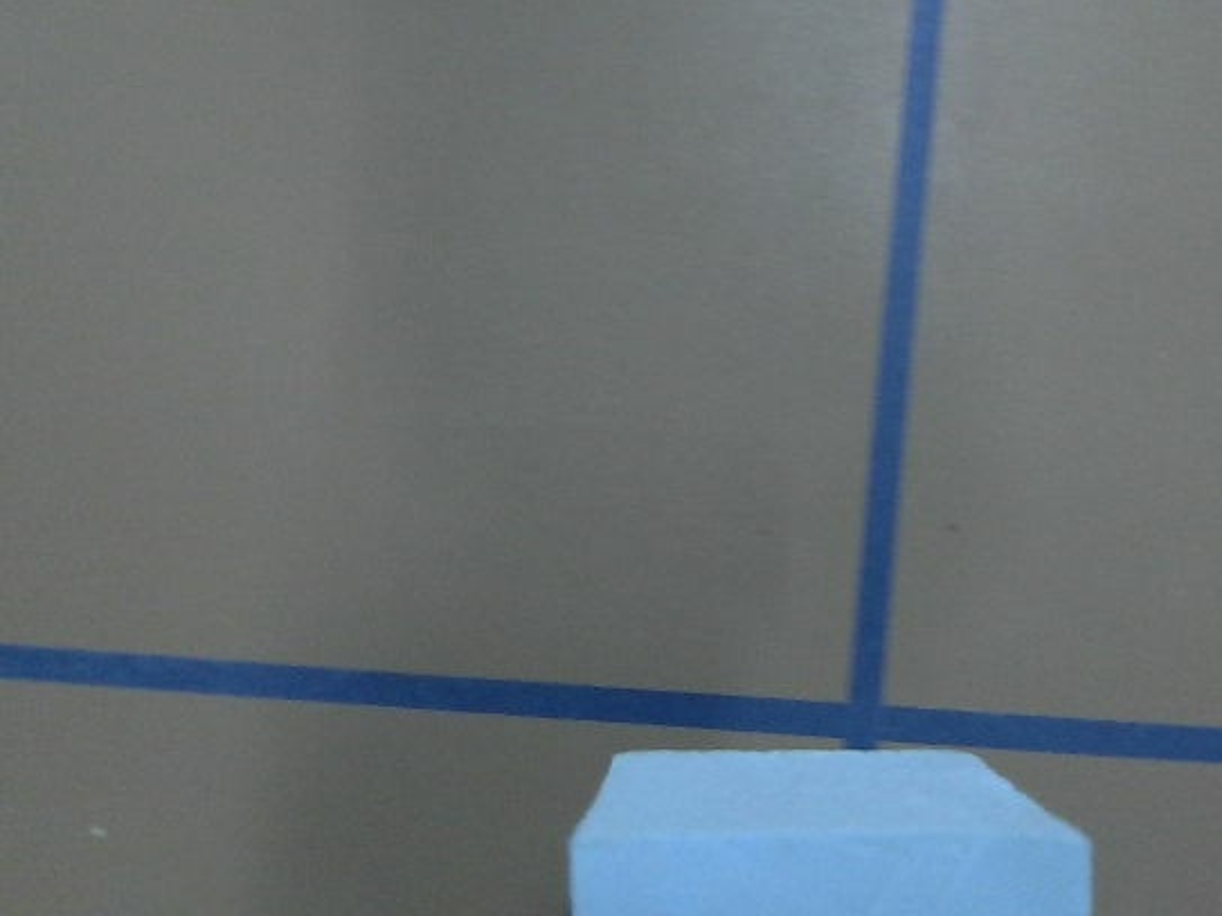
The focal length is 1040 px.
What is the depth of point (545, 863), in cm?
28.9
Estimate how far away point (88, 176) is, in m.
0.322
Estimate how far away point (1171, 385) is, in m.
0.306
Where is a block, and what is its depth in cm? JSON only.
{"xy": [687, 831], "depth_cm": 12.0}
